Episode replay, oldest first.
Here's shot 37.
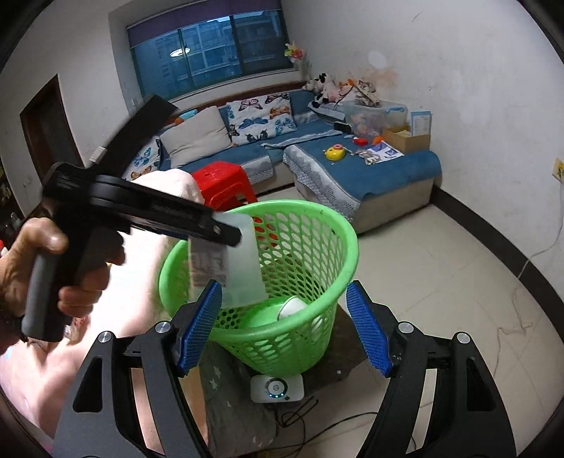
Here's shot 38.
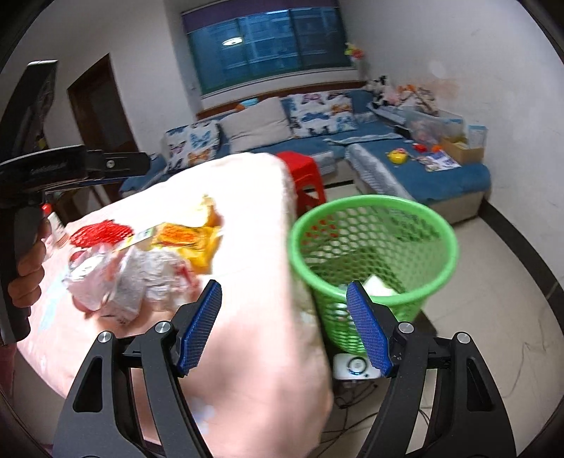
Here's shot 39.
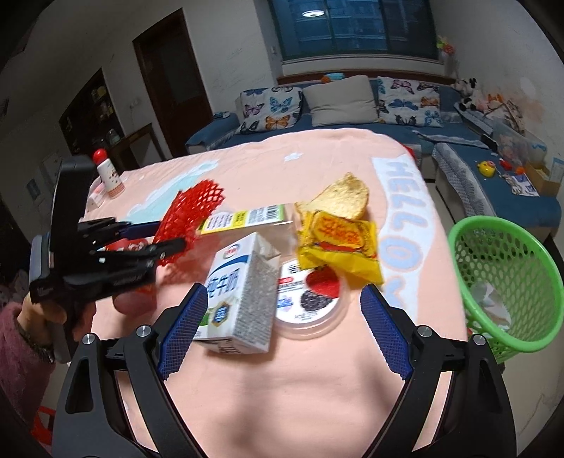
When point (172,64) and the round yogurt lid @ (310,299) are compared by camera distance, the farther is point (172,64).
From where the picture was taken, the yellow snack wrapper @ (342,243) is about 8.2 in away.
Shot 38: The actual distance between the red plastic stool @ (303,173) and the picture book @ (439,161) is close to 33.2 in.
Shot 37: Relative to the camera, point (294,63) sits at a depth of 92.4 in.
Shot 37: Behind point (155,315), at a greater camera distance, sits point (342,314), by 9.1 in.
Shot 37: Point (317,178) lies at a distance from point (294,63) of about 91.7 in.
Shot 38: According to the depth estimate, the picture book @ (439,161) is 39.6 in from the camera.
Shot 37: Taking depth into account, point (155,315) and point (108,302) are 3.5 in apart.
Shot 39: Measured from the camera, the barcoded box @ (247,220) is 9.5 in away.
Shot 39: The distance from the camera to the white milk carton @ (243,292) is 6.3 in.
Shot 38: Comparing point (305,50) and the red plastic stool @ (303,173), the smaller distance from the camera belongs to the red plastic stool @ (303,173).
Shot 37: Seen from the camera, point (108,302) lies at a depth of 8.4 in.
